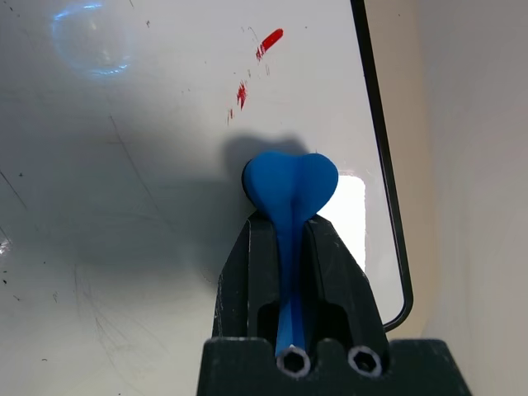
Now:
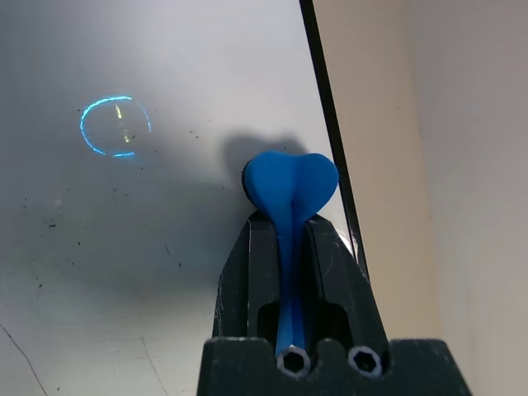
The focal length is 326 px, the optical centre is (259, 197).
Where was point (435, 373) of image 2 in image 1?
on the gripper
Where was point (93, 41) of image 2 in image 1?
out of view
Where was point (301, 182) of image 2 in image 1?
moved
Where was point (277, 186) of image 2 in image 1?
moved
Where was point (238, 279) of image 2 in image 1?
on the gripper
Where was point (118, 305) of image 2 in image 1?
[81, 114]
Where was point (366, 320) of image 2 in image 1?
on the gripper
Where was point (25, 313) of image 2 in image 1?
out of view
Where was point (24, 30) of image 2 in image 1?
out of view
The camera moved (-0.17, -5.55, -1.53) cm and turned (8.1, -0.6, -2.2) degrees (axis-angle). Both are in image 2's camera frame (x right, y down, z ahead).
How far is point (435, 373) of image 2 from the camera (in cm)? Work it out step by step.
Same point in image 1: it moves with the camera, so can't triangulate
Depth: about 6.1 cm
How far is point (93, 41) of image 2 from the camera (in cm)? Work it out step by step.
Same point in image 1: out of view, so can't triangulate
Depth: about 11.0 cm
